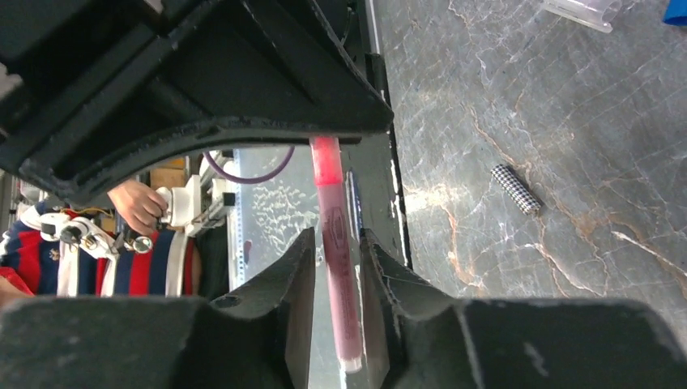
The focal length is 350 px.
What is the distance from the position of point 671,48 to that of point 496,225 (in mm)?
120

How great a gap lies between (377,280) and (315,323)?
36.8cm

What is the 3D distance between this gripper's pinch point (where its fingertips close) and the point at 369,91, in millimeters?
64

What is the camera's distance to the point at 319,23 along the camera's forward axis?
0.441 ft

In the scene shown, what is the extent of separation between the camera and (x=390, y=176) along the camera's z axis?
317 mm

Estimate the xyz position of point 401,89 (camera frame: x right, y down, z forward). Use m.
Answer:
(0.052, -0.093, 0.307)

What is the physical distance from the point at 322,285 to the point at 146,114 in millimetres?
341

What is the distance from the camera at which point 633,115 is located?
0.165 metres

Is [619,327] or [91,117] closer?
[619,327]

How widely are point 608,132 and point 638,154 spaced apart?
0.69 inches

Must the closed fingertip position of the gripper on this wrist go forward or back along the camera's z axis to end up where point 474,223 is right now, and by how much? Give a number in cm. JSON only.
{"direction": "forward", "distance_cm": 9.0}

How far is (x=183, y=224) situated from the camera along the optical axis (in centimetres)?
94.1

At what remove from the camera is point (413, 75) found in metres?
0.294

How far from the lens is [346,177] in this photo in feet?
1.209

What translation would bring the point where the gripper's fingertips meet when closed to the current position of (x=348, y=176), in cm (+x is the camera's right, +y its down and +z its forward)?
(0.9, -3.7, 21.6)

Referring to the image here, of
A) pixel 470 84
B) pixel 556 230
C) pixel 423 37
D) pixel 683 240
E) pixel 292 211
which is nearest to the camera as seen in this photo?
pixel 683 240

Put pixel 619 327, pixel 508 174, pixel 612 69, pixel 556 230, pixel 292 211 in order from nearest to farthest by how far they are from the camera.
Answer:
pixel 619 327 < pixel 612 69 < pixel 556 230 < pixel 508 174 < pixel 292 211

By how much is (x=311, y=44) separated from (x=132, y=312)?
128 mm

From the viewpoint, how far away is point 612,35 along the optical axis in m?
0.174

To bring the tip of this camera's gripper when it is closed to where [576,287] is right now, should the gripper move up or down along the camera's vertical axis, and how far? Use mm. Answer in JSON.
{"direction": "down", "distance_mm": 32}

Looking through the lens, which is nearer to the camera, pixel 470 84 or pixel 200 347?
pixel 200 347

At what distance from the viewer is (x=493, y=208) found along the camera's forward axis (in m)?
0.228

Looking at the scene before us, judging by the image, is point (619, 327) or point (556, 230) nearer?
point (619, 327)

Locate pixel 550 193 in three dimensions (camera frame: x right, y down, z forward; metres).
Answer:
(0.118, -0.001, 0.197)

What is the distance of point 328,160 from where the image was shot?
0.146 m

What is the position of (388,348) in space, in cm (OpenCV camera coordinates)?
(0.9, 3.0, 6.9)
